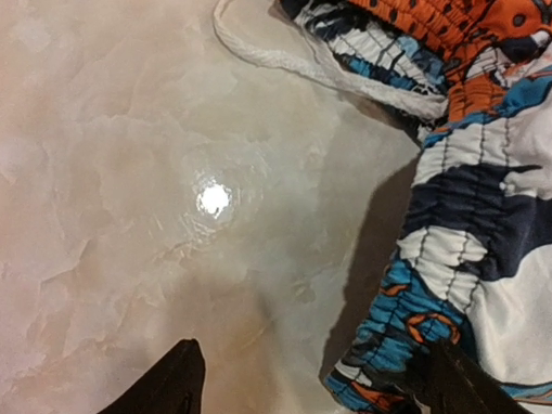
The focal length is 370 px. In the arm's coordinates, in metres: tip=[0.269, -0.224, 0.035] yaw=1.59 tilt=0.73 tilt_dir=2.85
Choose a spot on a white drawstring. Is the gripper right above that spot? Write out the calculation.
White drawstring: at (431, 106)
Going straight down, the gripper lands at: (289, 340)
Error right in the picture ≈ 0.061 m
Error up in the picture ≈ 0.096 m
Picture right, in the arm's axes = (cos(yaw), sin(yaw)) = (cos(1.59), sin(1.59)) = (-0.019, 1.000)
Picture up, in the arm's axes = (-sin(yaw), cos(yaw)) = (-1.000, -0.019)
Move = error right * picture right + error up * picture up = 0.061 * (-0.019, 1.000) + 0.096 * (-1.000, -0.019) = (-0.097, 0.059) m
Goal = tip + move = (0.269, -0.224) + (-0.097, 0.059) = (0.172, -0.165) m
Distance to move = sqrt((-0.097)^2 + 0.059^2) = 0.114 m
Lined up (within 0.02 m)? 0.114 >= 0.02, so no
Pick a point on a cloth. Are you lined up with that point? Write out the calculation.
Cloth: at (525, 21)
Going straight down, the gripper lands at: (289, 340)
Error right in the picture ≈ 0.096 m
Error up in the picture ≈ 0.129 m
Picture right, in the arm's axes = (cos(yaw), sin(yaw)) = (cos(1.59), sin(1.59)) = (-0.019, 1.000)
Picture up, in the arm's axes = (-sin(yaw), cos(yaw)) = (-1.000, -0.019)
Move = error right * picture right + error up * picture up = 0.096 * (-0.019, 1.000) + 0.129 * (-1.000, -0.019) = (-0.131, 0.094) m
Goal = tip + move = (0.269, -0.224) + (-0.131, 0.094) = (0.138, -0.130) m
Distance to move = sqrt((-0.131)^2 + 0.094^2) = 0.161 m
Lined up (within 0.02 m)? 0.161 >= 0.02, so no
